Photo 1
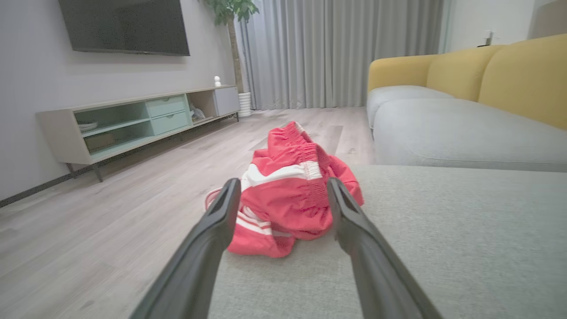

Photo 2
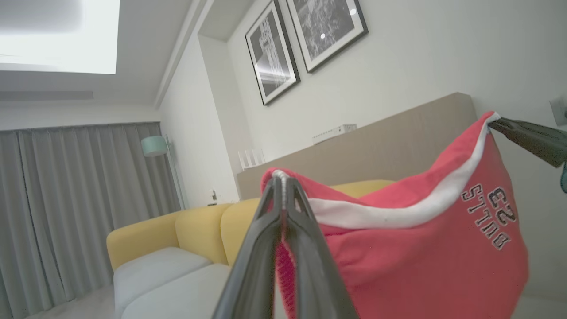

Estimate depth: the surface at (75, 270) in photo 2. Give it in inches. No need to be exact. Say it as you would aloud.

Ninety-six inches

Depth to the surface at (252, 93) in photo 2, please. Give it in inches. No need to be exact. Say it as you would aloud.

Seventy-four inches

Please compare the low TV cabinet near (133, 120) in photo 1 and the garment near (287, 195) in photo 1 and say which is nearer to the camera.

The garment

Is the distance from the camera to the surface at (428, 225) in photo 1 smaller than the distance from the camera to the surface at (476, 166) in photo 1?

Yes

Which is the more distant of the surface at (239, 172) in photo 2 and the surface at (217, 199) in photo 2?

The surface at (217, 199) in photo 2

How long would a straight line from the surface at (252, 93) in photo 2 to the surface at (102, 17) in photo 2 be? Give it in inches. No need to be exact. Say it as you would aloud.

Fifty-five inches

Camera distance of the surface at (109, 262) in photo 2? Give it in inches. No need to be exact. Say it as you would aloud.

One hundred five inches

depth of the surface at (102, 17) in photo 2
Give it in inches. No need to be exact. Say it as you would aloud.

Sixty-seven inches

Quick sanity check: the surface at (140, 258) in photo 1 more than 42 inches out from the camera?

No

